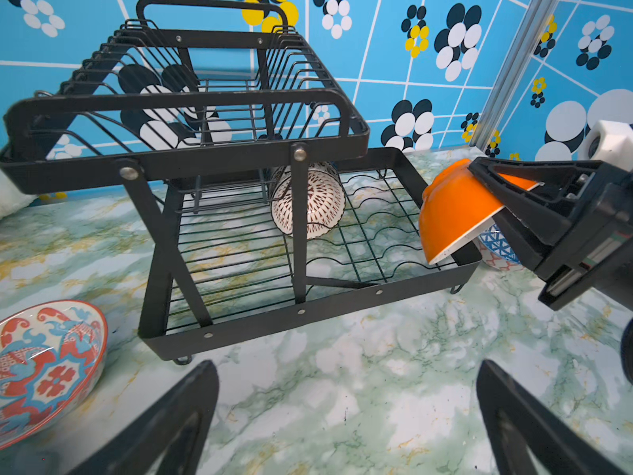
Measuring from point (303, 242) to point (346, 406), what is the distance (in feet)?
0.618

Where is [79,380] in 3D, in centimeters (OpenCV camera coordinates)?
(-24.4, 13.9, 31.1)

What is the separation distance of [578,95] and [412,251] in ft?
1.548

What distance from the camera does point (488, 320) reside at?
1.190ft

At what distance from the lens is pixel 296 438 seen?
0.282 m

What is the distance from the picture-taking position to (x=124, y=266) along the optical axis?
41.3cm

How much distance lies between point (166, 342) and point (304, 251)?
6.53 inches

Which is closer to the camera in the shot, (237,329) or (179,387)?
(179,387)

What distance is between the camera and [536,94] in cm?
55.0

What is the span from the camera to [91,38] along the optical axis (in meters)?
0.391

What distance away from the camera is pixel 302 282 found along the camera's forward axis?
27.3 centimetres

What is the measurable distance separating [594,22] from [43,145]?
79.5 cm

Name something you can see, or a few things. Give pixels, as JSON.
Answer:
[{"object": "large black wire dish rack", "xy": [302, 313]}]

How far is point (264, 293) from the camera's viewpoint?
386mm

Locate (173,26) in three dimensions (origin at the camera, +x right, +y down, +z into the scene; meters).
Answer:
(-0.208, -0.291, 0.400)

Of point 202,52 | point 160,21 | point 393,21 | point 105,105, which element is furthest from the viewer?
point 393,21

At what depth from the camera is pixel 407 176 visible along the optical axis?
1.634ft

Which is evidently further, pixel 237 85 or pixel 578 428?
pixel 237 85
